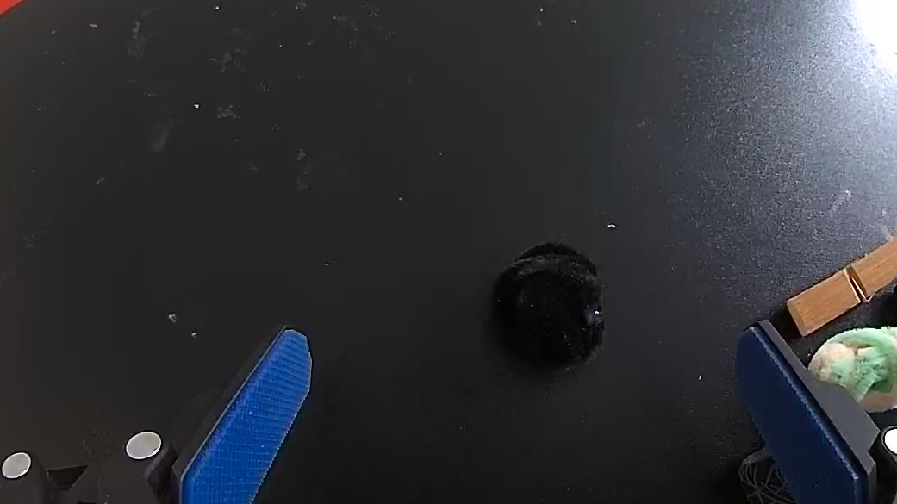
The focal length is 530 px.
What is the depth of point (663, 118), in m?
0.168
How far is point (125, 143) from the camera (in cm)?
14.6
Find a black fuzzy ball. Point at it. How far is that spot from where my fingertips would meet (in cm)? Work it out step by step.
Where the fingertips would meet: at (522, 326), depth ≈ 13.1 cm
Black fuzzy ball: at (548, 297), depth ≈ 11.8 cm
Ahead = object depth - fingertip depth = 11.8 - 13.1 = -1.3 cm
Right of the fingertips ≈ 0.6 cm
Down from the fingertips ≈ -1.0 cm
Distance = √(ahead² + right² + down²) = √((-1.3)² + 0.6² + (-1.0)²) = 1.7 cm
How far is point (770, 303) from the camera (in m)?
0.141
